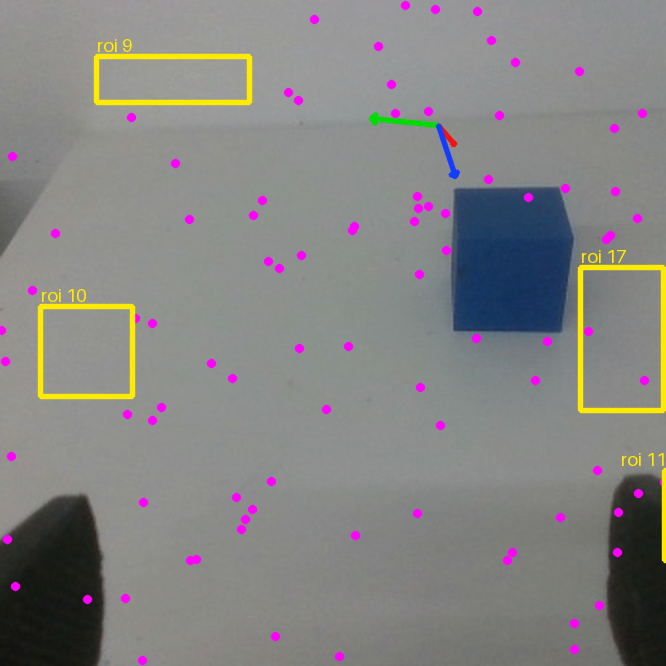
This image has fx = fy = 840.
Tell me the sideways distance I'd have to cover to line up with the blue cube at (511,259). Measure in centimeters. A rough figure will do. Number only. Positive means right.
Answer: 7
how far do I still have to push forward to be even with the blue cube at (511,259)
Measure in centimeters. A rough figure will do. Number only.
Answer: 24
